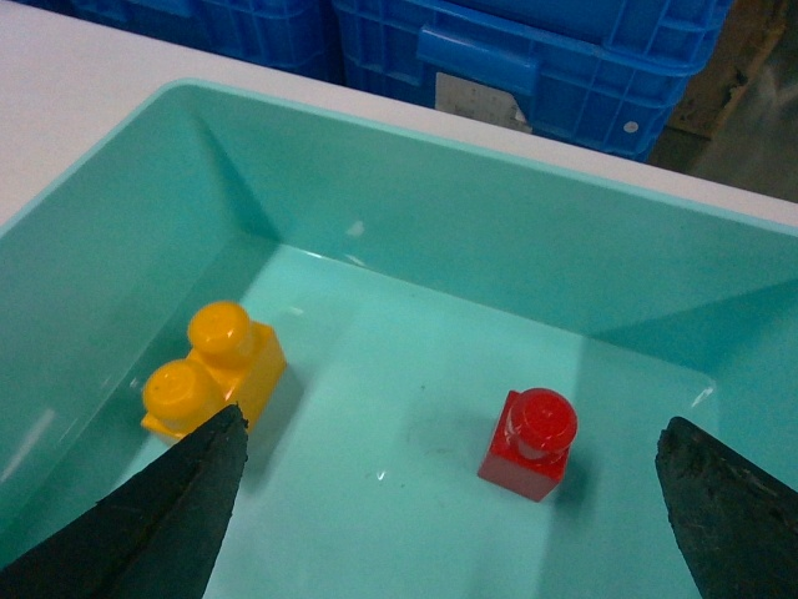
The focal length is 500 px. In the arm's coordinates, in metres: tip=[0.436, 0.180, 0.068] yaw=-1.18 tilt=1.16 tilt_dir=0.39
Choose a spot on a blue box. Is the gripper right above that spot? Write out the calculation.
Blue box: pixel (480, 60)
Going straight down, the gripper lands at: (425, 563)
Gap right in the picture ≈ 0.046 m
Gap up in the picture ≈ 0.361 m
Picture right, in the arm's axes = (cos(yaw), sin(yaw)) = (cos(-1.18), sin(-1.18)) = (0.381, -0.925)
Picture up, in the arm's axes = (-sin(yaw), cos(yaw)) = (0.925, 0.381)
Move = gap right * picture right + gap up * picture up = 0.046 * (0.381, -0.925) + 0.361 * (0.925, 0.381) = (0.351, 0.095) m
Target = tip + move = (0.436, 0.180) + (0.351, 0.095) = (0.787, 0.275) m
Distance to move = sqrt(0.351^2 + 0.095^2) = 0.364 m
Lined up (within 0.02 m)? 0.364 >= 0.02, so no
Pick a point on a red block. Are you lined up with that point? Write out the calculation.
Red block: pixel (531, 444)
Going straight down, the gripper lands at: (425, 563)
Gap right in the picture ≈ 0.038 m
Gap up in the picture ≈ 0.033 m
Picture right, in the arm's axes = (cos(yaw), sin(yaw)) = (cos(-1.18), sin(-1.18)) = (0.381, -0.925)
Picture up, in the arm's axes = (-sin(yaw), cos(yaw)) = (0.925, 0.381)
Move = gap right * picture right + gap up * picture up = 0.038 * (0.381, -0.925) + 0.033 * (0.925, 0.381) = (0.045, -0.023) m
Target = tip + move = (0.436, 0.180) + (0.045, -0.023) = (0.481, 0.157) m
Distance to move = sqrt(0.045^2 + (-0.023)^2) = 0.051 m
Lined up (within 0.02 m)? 0.051 >= 0.02, so no
